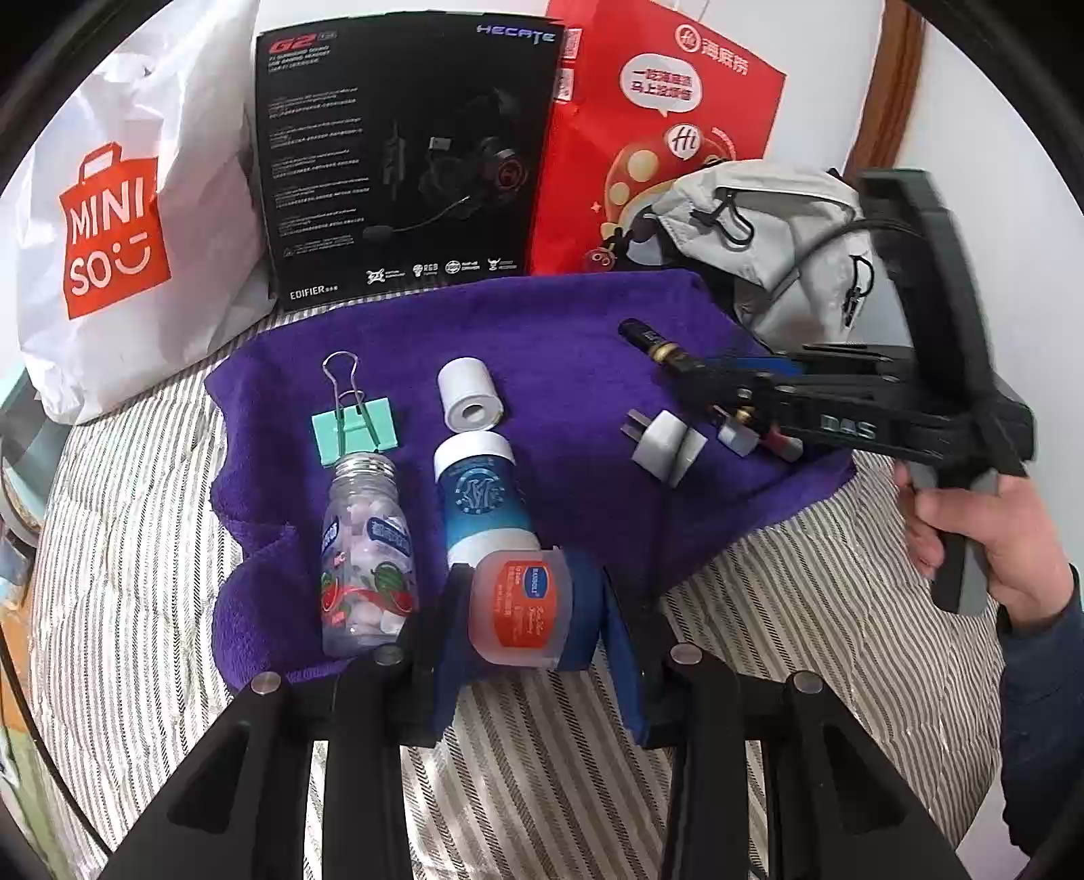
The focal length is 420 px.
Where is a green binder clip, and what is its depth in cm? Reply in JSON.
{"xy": [353, 426], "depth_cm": 19.3}
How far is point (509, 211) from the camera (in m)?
0.281
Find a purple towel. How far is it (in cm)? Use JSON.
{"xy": [555, 326], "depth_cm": 28.6}
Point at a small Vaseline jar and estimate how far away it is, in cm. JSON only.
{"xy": [518, 606], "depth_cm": 10.4}
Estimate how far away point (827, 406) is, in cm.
12.5
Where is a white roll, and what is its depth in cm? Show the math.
Location: (471, 396)
Edges: (440, 400), (496, 389)
Size in pixels = sqrt((496 - 440)^2 + (400 - 389)^2) = 57 px
True size: about 2.9 cm
Depth = focal length * true size / size in pixels = 420 * 2.9 / 57 = 21.4 cm
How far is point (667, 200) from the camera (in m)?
0.264
